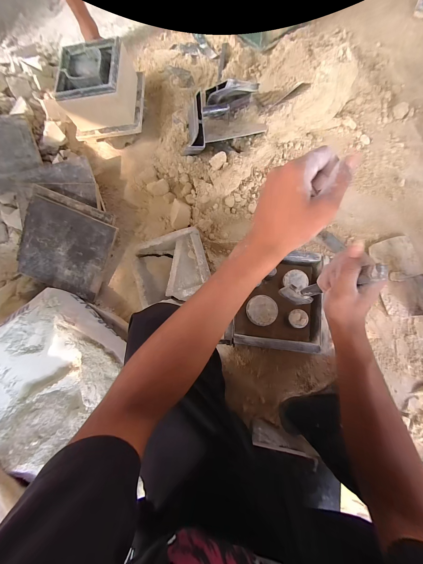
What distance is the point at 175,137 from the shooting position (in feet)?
2.316

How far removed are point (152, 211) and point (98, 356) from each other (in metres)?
0.484

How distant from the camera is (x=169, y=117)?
2.411 ft

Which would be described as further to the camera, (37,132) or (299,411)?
(37,132)

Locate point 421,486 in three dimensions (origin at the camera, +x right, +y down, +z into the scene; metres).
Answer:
(0.247, 0.240, 0.244)

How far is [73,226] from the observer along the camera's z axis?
61.0 centimetres

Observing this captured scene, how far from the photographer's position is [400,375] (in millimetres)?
567

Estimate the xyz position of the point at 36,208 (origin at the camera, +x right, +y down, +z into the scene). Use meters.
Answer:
(-0.513, -0.215, 0.608)

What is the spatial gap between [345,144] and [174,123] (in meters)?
0.576

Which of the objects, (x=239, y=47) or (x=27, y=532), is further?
(x=239, y=47)

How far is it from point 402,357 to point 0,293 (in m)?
1.269

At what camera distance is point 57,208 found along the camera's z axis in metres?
0.593

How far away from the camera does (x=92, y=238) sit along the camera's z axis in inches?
24.29

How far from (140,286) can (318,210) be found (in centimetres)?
48.8

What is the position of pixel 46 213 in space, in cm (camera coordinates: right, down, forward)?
(-47.9, -19.8, 60.3)

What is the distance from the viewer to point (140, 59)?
0.816m

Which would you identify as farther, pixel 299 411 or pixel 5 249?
pixel 5 249

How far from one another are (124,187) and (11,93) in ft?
1.841

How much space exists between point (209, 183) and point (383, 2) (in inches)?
37.06

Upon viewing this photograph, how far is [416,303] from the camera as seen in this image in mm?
572

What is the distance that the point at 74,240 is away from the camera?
2.013 ft

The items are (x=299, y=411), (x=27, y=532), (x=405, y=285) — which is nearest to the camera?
(x=27, y=532)

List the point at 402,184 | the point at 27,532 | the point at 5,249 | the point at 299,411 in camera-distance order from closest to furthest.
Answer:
the point at 27,532
the point at 299,411
the point at 402,184
the point at 5,249
